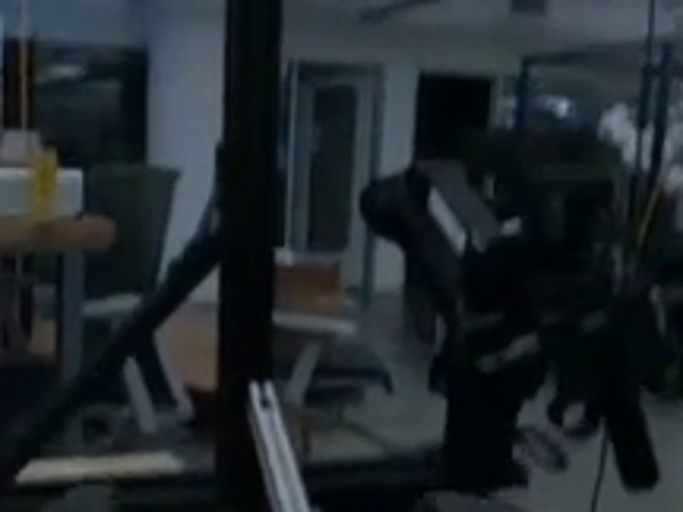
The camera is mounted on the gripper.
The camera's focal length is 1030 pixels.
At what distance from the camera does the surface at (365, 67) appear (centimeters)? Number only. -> 568.8
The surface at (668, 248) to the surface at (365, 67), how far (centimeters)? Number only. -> 500.4
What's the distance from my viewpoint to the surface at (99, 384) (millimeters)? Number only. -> 792
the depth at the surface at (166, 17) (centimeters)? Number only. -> 538.0
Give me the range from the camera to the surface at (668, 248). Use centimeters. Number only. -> 78.5
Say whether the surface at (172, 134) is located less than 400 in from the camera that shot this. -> yep
